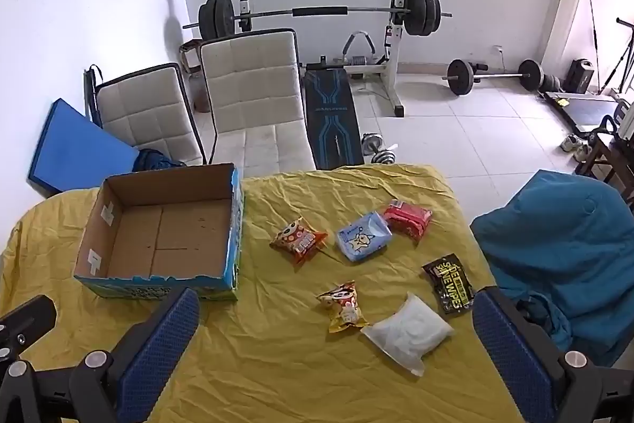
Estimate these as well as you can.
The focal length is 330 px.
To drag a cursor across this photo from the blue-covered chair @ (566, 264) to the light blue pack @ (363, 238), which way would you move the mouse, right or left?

left

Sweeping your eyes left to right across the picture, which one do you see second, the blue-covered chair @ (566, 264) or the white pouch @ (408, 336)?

the blue-covered chair

